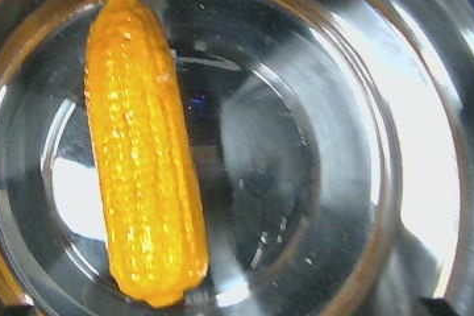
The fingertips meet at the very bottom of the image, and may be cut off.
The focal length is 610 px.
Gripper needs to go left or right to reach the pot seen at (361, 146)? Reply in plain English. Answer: In the photo, the pot is found to the right of the gripper.
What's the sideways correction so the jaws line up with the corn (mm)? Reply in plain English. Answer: Relative to the jaws, the side-to-side position of the corn is 29 millimeters to the left.
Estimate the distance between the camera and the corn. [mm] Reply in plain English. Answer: Looking through the camera, the corn is about 264 millimeters away.
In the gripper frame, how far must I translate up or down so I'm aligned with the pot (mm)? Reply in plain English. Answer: Looking through the wrist camera, the vertical separation between the gripper's forward line and the pot is 19 millimeters up.
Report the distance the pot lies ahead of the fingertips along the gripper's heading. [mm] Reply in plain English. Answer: The axial distance from the jaws to the pot is 132 millimeters.
